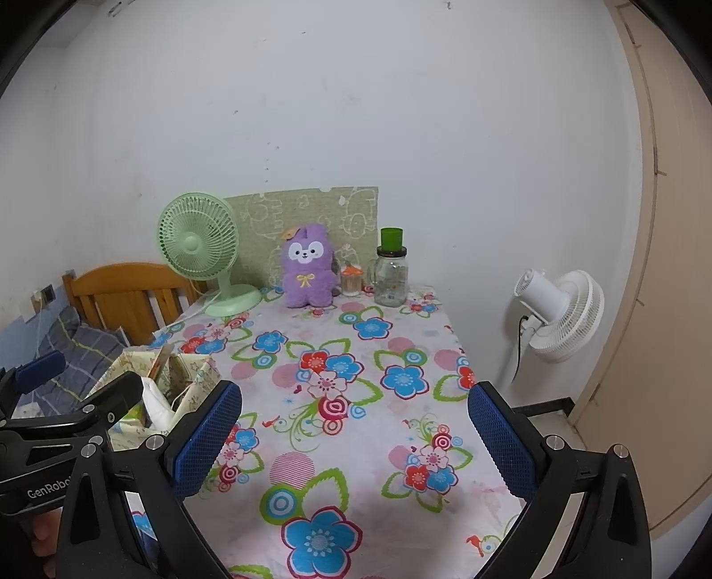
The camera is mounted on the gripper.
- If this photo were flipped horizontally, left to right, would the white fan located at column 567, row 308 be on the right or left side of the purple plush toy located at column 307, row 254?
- left
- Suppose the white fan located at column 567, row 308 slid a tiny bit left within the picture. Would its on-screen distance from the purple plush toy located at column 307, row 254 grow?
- no
